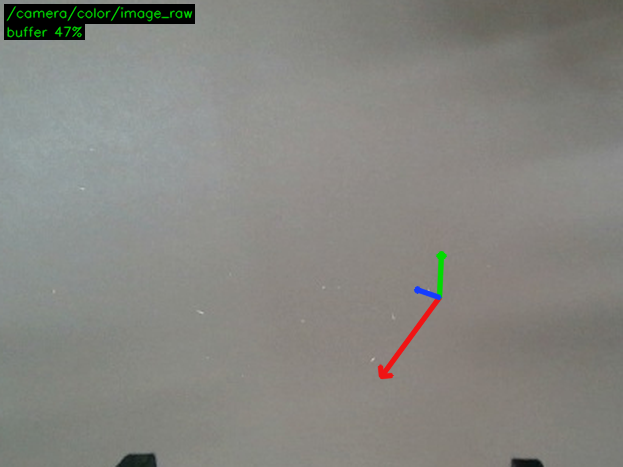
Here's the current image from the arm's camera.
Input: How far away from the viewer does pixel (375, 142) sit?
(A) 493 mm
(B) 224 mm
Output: (A)
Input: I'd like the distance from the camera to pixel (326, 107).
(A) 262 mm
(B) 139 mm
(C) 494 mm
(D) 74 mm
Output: (C)
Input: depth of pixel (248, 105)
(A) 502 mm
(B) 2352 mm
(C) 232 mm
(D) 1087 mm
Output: (A)
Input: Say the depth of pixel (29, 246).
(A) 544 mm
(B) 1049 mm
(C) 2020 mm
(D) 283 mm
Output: (A)
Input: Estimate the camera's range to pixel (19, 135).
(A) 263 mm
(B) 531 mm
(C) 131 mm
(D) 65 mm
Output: (B)
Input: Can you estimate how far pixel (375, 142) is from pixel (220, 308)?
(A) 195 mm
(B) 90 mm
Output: (A)
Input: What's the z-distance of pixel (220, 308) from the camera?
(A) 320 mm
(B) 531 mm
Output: (B)
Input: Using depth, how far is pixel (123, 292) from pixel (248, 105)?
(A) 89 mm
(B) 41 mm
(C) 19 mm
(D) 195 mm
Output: (D)
